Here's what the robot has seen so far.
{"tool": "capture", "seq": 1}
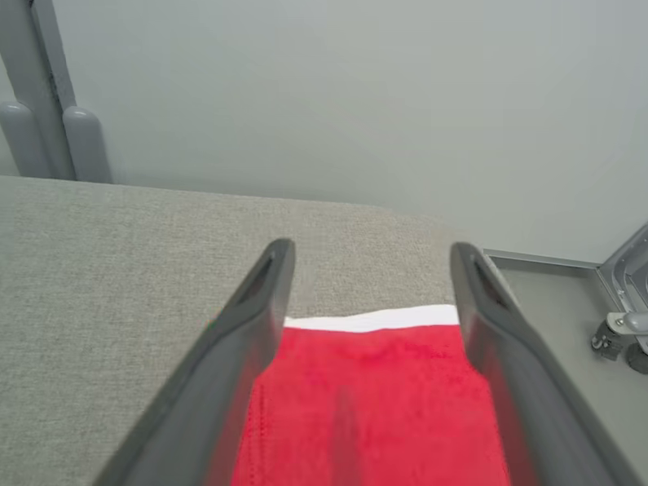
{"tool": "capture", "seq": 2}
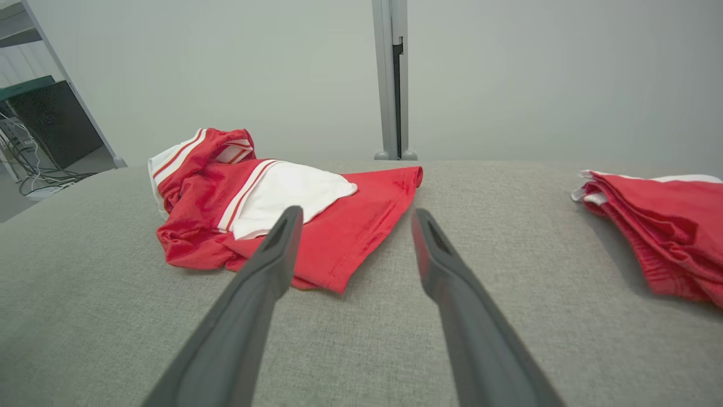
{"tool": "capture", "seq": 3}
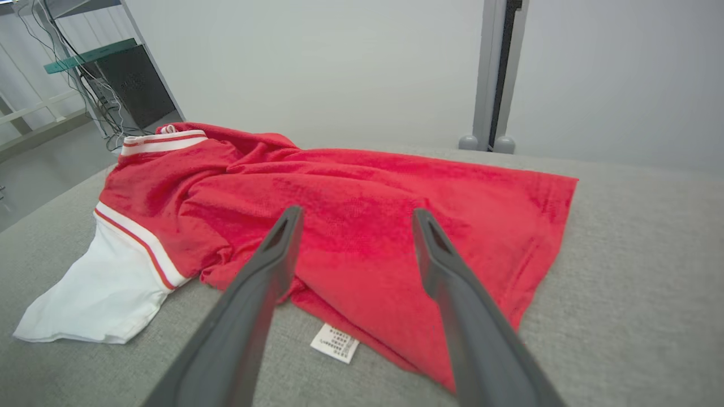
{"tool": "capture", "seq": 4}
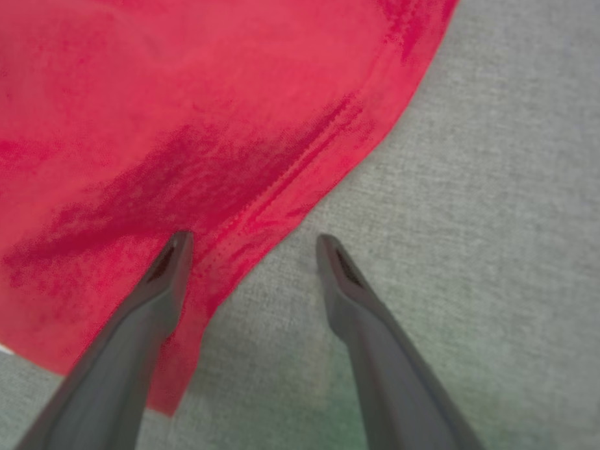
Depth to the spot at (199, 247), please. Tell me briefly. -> Approximately 10.2 cm.
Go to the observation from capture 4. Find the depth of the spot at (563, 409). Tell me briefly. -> Roughly 9.4 cm.
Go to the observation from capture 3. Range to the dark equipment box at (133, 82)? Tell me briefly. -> Estimated at 173.0 cm.
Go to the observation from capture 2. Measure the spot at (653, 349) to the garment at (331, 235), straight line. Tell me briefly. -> Estimated: 22.4 cm.
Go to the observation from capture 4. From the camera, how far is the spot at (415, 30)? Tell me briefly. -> Close to 11.3 cm.
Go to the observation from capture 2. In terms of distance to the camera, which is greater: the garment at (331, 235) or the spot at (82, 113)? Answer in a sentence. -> The spot at (82, 113), it's more distant.
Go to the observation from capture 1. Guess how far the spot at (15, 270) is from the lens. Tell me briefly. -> About 21.6 cm.
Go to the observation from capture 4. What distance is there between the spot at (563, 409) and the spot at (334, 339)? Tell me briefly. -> Around 6.6 cm, point to point.
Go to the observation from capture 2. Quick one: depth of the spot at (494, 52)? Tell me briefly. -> Looks like 53.2 cm.
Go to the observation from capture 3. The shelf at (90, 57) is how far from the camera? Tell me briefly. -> Close to 147.3 cm.
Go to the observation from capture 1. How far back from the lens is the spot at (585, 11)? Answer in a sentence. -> The depth is 42.8 cm.
